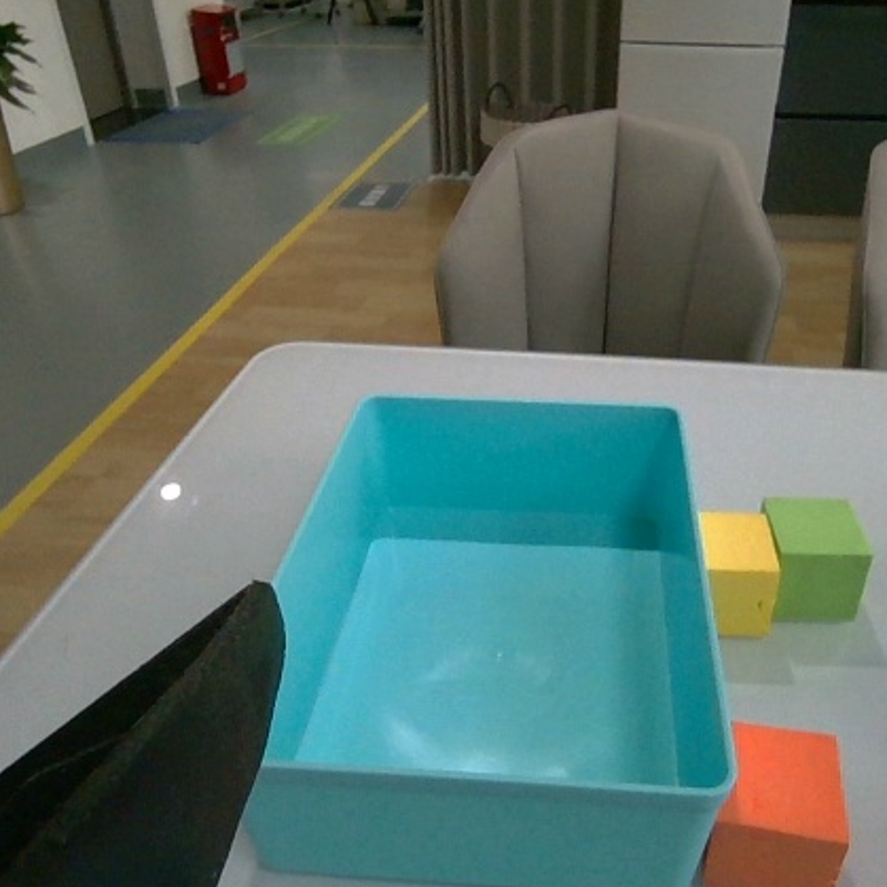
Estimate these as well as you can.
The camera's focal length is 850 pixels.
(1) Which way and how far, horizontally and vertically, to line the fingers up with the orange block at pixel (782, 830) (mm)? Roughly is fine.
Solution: Right 104 millimeters and down 277 millimeters.
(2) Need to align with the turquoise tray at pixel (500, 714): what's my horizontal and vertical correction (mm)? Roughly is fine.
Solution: Left 29 millimeters and down 330 millimeters.
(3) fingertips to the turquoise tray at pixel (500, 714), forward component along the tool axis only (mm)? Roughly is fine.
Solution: 282 millimeters.
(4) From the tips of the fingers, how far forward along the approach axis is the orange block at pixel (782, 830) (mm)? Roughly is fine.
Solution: 165 millimeters.
